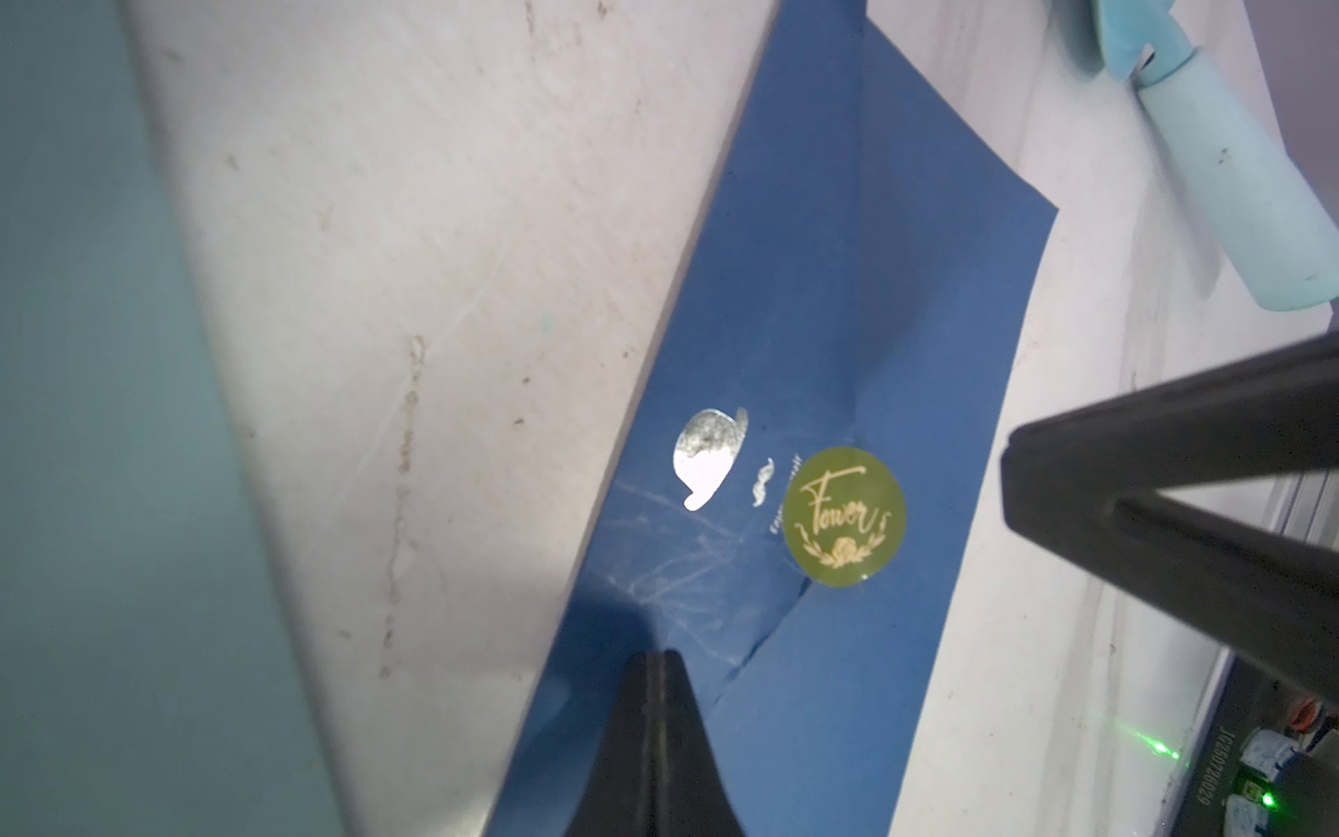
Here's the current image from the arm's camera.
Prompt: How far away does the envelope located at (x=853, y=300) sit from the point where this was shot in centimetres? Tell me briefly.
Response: 12.0 cm.

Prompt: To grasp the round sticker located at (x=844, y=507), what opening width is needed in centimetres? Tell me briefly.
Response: Probably around 3.2 cm.

